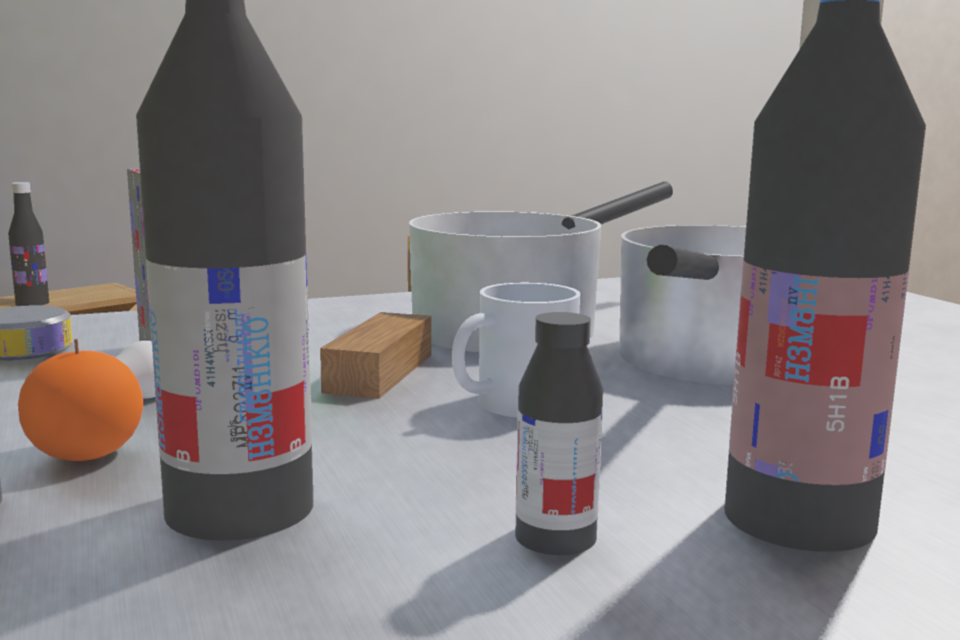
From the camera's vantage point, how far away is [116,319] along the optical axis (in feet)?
3.42

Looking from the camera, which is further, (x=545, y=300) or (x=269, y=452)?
(x=545, y=300)

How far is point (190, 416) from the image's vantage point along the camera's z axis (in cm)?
51.8

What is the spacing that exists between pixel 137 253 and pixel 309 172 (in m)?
2.33

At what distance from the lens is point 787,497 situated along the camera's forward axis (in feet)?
1.73

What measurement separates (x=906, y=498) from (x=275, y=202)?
1.405 feet

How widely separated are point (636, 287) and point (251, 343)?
1.474ft

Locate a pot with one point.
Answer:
[508, 259]

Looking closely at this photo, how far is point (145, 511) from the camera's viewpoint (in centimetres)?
56.9

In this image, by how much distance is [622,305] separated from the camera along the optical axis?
90.7cm

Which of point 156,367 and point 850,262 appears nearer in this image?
point 850,262

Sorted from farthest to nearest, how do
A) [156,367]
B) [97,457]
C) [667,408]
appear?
[667,408] → [97,457] → [156,367]

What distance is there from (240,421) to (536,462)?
163mm

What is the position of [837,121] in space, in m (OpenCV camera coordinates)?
(0.180, -0.100, 0.479)

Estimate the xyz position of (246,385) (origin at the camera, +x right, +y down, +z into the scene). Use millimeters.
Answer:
(-127, 36, 516)

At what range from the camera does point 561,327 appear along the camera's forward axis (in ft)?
1.64

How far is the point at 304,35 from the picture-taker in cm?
306.9

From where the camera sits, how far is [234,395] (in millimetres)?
515
